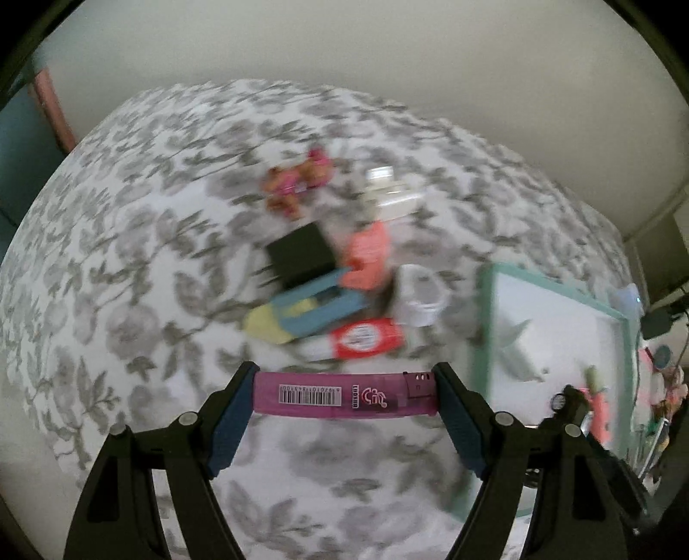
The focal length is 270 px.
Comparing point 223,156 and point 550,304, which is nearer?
point 550,304

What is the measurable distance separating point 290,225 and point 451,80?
15.45 inches

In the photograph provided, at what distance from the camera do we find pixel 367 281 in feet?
0.67

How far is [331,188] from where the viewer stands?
10.43 inches

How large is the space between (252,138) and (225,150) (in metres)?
0.04

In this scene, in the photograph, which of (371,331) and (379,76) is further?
(379,76)

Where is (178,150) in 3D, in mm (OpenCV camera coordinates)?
(-233, -206, 280)

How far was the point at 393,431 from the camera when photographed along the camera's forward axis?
184 millimetres

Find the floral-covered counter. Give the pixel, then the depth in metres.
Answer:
(129, 267), 0.210 metres

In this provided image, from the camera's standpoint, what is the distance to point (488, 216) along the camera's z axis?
0.27 metres

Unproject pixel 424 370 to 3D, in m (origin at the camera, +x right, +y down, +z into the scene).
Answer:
(0.066, 0.061, 0.204)

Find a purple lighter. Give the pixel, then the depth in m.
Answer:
(345, 399), 0.103 m

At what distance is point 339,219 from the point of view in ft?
0.82

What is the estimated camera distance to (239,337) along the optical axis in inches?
7.85

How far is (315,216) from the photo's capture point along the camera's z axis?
249 millimetres

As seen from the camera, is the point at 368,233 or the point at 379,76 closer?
the point at 368,233

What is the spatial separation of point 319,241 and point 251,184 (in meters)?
0.13

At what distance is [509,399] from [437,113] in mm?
468

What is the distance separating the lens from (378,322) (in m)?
0.20
